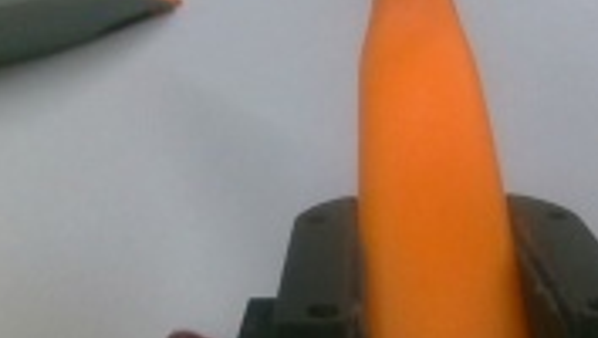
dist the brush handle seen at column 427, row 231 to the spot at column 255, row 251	4.4 inches
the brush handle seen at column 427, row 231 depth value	3.5 inches
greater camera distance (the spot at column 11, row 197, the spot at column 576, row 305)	the spot at column 11, row 197
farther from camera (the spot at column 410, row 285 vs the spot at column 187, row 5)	the spot at column 187, row 5
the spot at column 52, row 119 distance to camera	9.5 inches
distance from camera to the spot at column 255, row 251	7.7 inches
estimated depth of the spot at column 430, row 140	3.7 inches
